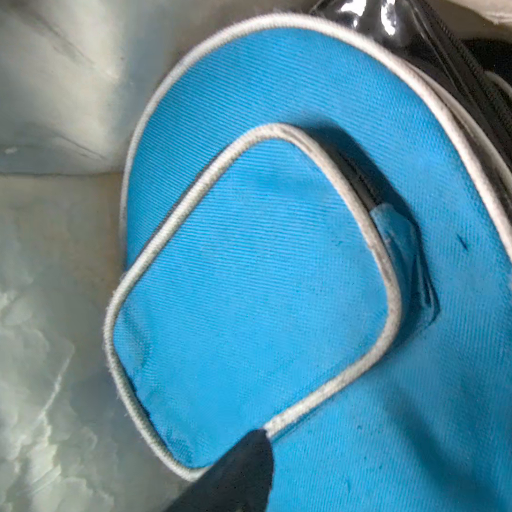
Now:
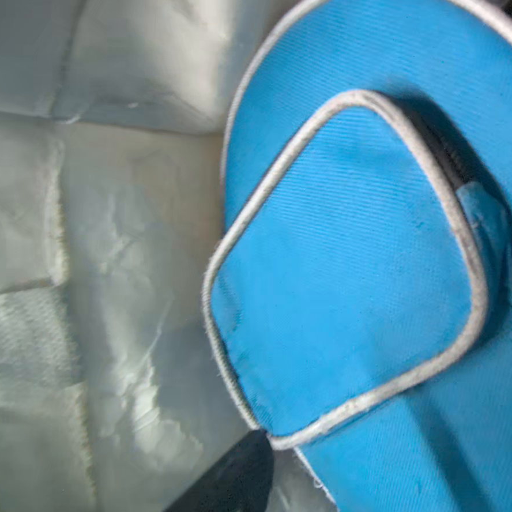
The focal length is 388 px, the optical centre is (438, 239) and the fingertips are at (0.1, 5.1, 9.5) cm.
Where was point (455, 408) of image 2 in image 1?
[379, 405]
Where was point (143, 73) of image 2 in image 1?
[21, 116]
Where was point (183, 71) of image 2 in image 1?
[68, 110]
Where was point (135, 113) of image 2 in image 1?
[14, 158]
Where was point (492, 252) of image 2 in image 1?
[404, 262]
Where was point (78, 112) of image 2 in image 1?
out of view
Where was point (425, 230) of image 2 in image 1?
[343, 248]
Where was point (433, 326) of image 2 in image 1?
[354, 332]
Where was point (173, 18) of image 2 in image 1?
[54, 57]
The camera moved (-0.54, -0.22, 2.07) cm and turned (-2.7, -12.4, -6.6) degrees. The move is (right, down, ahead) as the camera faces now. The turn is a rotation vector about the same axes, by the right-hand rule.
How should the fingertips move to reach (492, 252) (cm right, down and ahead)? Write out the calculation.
Same point in image 1: (404, 262)
Lens distortion: small
Corrected for the turn = (404, 262) rotated by (2.7, 12.4, 6.6) degrees = (487, 245)
Shift in y = 245 − 252 = -7 px, too small to triangulate
Depth ≈ 9.5 cm
Right of the camera = (x − centre x) × depth ÷ focal length = (492 − 438) × 9.5 ÷ 388 = 1.3 cm
Down from the camera = (y − centre y) × depth ÷ focal length = (252 − 239) × 9.5 ÷ 388 = 0.3 cm
Offset = (right, down, depth) − fingertips = (1.3, 0.3, 9.5) − (0.1, 5.1, 9.5) = (1.2, -4.8, 0.0) cm
Between the fingers? no
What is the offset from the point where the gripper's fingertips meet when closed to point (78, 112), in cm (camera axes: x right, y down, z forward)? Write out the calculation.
Same point in image 1: out of view, so can't triangulate
Depth ≈ 15.0 cm
Right of the camera ≈ -14.0 cm
Down from the camera ≈ -4.6 cm
Offset = (right, down, depth) − fingertips = (-14.0, -4.6, 15.0) − (0.1, 5.1, 9.5) = (-14.1, -9.7, 5.5) cm
Between the fingers? no
